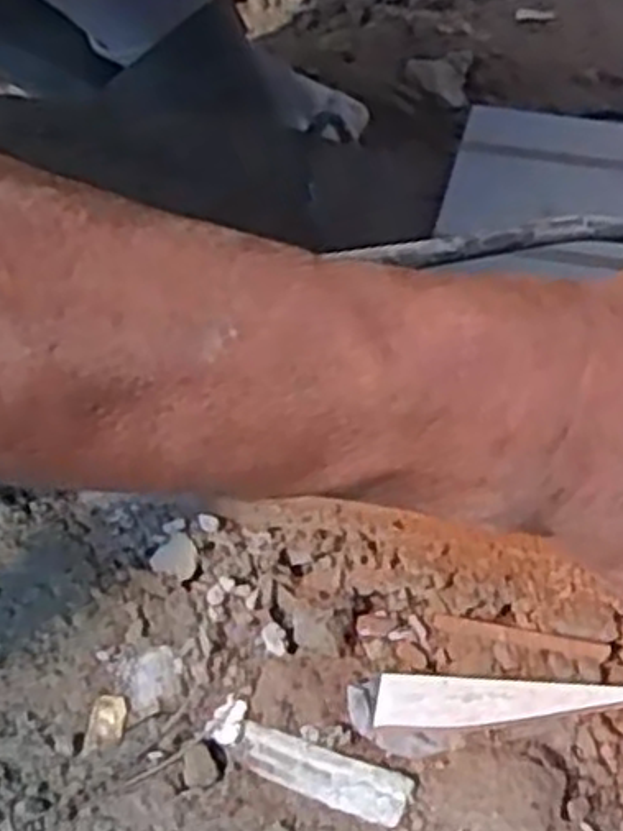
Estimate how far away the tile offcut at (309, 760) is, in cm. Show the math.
Opposite edges: (210, 720), (406, 811)
Physical size ≈ 8.5 cm
Size in the image = sqrt((406 - 210)^2 + (811 - 720)^2) = 216 px
Focal length ≈ 1070 px
Distance from the camera = focal length * physical size / size in the image = 1070 * 8.5 / 216 = 42.1 cm
